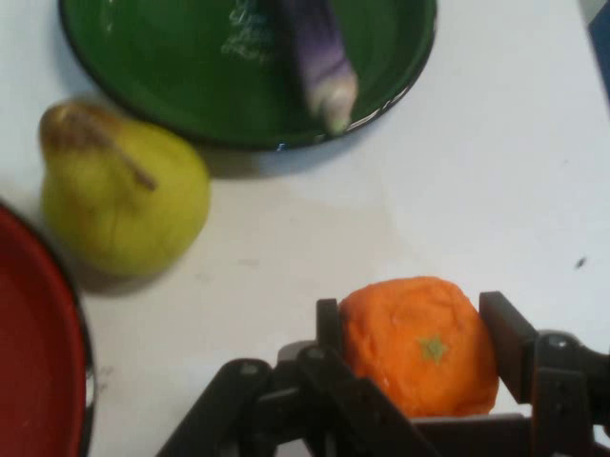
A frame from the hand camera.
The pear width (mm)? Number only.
75
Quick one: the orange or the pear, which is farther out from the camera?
pear
